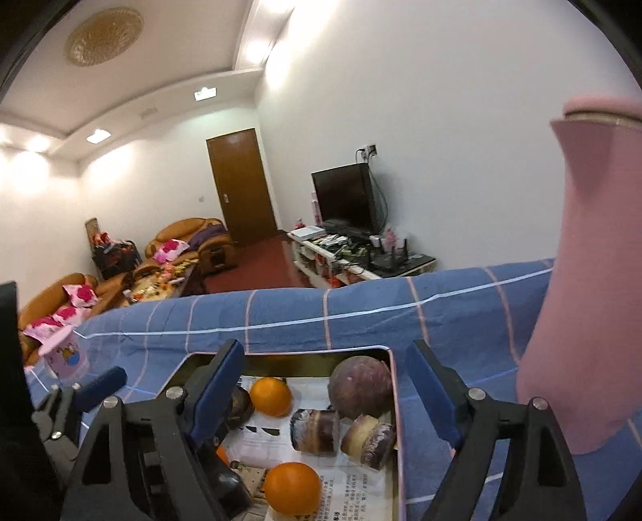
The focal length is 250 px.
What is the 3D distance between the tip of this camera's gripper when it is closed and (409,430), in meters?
0.108

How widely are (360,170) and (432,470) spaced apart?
1.482 meters

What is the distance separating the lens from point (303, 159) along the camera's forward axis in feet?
8.260

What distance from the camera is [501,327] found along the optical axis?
190 millimetres

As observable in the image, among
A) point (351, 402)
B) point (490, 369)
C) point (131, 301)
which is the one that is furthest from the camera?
point (131, 301)

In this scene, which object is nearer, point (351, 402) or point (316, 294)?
point (351, 402)

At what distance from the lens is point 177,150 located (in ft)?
10.914

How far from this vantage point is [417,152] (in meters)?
1.101

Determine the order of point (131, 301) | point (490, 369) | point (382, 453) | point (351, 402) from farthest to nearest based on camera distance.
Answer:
point (131, 301), point (490, 369), point (351, 402), point (382, 453)

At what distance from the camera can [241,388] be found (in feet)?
0.661

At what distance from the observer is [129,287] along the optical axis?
2.727m

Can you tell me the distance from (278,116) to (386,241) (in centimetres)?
256.3

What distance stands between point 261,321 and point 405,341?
15.0 centimetres

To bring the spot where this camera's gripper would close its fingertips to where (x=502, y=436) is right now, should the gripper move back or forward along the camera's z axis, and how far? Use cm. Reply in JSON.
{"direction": "back", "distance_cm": 7.7}

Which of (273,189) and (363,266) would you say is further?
(273,189)

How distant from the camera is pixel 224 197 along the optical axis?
3.915 metres

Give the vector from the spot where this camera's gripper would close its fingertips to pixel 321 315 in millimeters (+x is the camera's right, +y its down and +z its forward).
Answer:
(-3, 3, 112)

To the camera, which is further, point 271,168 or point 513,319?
point 271,168

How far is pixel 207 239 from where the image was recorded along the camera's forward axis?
326.3 cm

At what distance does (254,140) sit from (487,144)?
4.113m

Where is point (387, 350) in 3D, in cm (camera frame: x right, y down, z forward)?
(5.0, 5.8, 18.1)

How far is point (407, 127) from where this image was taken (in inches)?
42.91

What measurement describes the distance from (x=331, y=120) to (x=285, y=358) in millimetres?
2021

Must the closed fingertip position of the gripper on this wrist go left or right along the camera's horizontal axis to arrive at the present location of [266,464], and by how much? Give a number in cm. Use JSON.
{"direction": "left", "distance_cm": 4.5}

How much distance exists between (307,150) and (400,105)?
1.436 meters

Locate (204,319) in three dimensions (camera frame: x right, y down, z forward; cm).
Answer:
(-14.8, 5.4, 27.9)

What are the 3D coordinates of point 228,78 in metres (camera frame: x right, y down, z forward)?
(-1.425, -2.994, 2.627)
